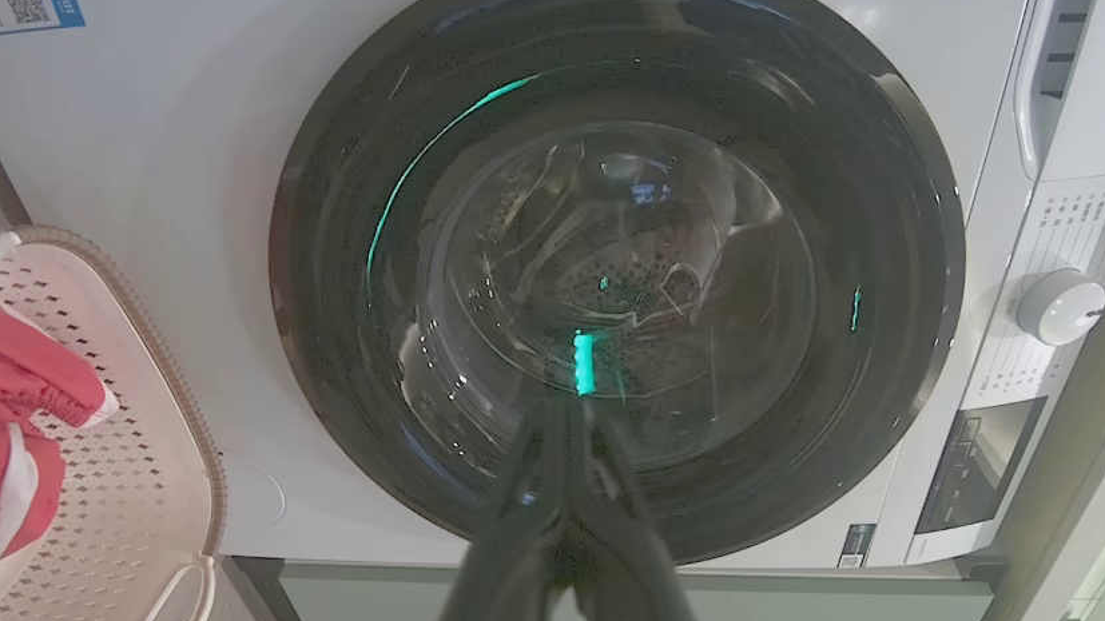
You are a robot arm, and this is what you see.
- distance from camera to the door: 51.1 centimetres.
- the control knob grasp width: 5.5 centimetres.
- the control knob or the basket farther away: The basket.
